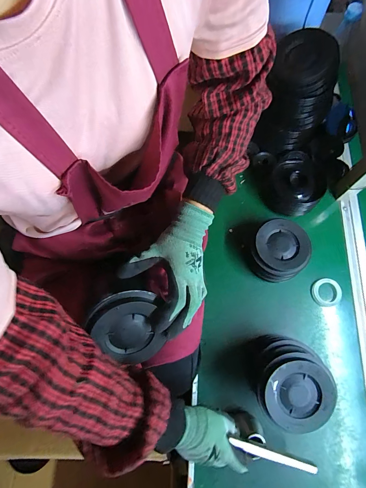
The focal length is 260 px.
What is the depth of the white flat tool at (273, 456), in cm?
41.0
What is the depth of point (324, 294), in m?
0.554
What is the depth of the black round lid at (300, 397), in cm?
40.9
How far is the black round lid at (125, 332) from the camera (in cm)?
37.6
